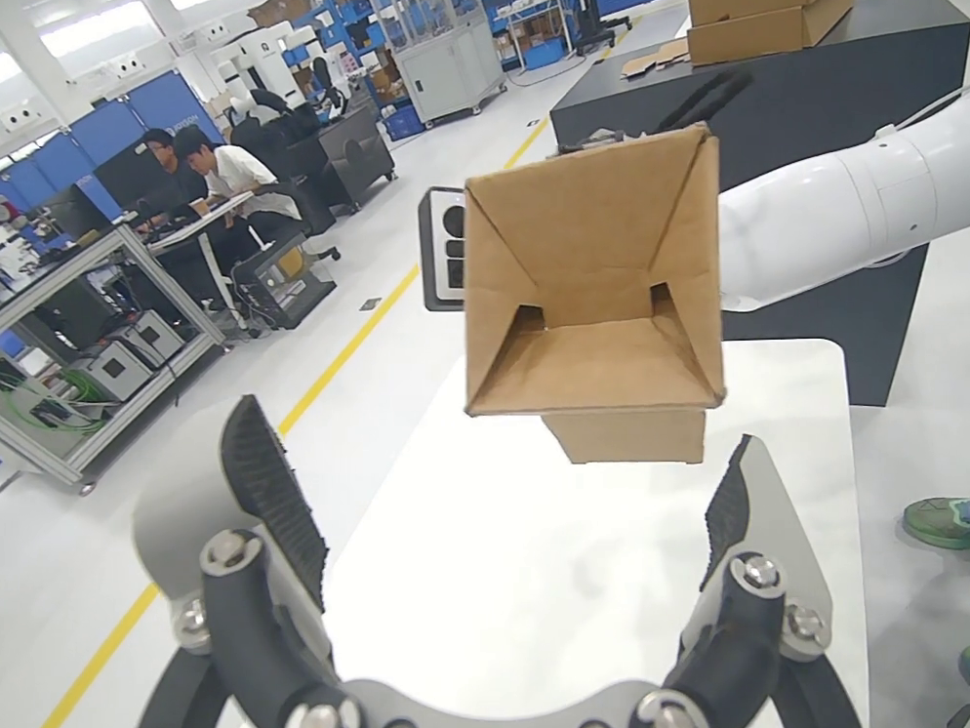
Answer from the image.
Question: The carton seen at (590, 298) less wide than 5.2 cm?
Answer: no

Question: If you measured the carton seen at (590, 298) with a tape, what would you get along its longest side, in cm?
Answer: 12.3

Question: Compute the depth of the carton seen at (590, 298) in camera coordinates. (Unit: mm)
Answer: 163

